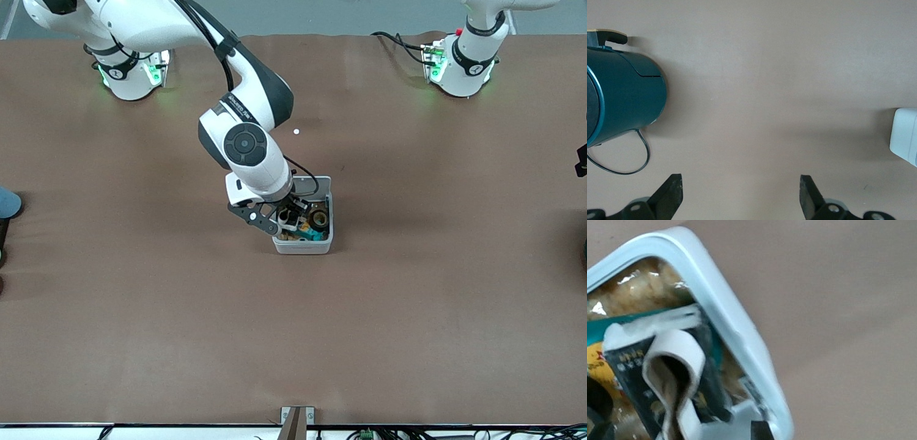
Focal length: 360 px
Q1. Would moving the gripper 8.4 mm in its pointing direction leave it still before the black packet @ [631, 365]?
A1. yes

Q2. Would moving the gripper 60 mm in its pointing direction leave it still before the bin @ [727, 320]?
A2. no

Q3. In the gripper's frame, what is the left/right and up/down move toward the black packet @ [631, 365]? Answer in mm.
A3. About 27 mm left and 28 mm up.

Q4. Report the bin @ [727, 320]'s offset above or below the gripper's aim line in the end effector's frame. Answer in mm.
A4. Approximately 50 mm up.

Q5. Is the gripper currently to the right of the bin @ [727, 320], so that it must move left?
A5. no

